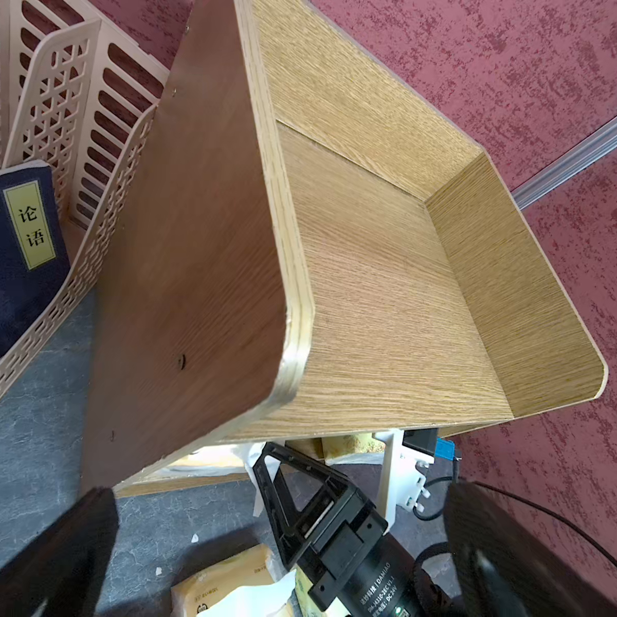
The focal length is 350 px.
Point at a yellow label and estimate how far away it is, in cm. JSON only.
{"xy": [23, 198], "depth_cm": 32.6}
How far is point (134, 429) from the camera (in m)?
0.218
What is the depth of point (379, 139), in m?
0.343
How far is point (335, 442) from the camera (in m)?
0.348
